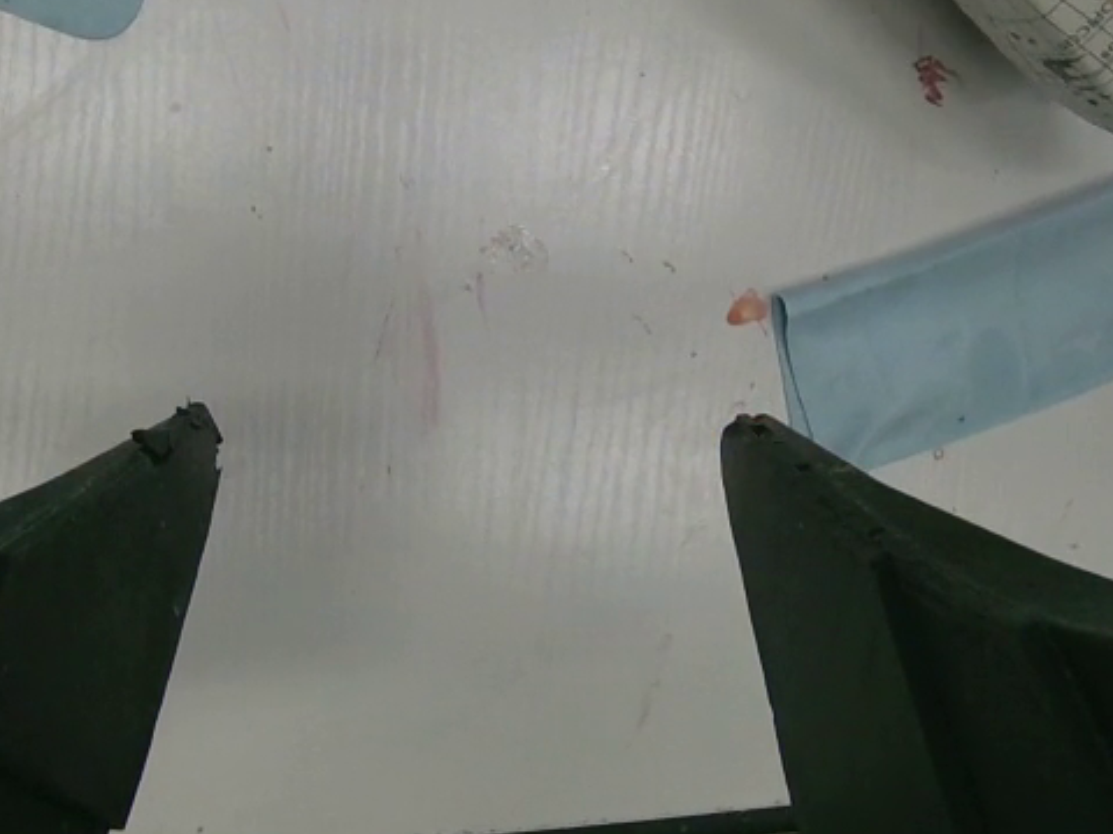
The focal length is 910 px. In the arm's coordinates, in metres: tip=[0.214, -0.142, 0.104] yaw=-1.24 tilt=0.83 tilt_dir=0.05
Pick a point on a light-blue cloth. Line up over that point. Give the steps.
Light-blue cloth: pixel (937, 344)
Where the gripper would land: (385, 365)
Offset right in the picture ≈ 0.173 m
Offset up in the picture ≈ -0.001 m
Picture right, in the arm's axes = (cos(yaw), sin(yaw)) = (cos(-1.24), sin(-1.24)) = (0.325, -0.946)
Picture up, in the arm's axes = (-sin(yaw), cos(yaw)) = (0.946, 0.325)
Move = offset right · picture right + offset up · picture up = 0.173 · (0.325, -0.946) + (-0.001) · (0.946, 0.325) = (0.055, -0.164) m
Goal = tip + move = (0.214, -0.142) + (0.055, -0.164) = (0.269, -0.306) m
Distance to move = √(0.055² + (-0.164)²) = 0.173 m
Lined up before the move (within 0.02 m)? 0.173 ≥ 0.02, so no
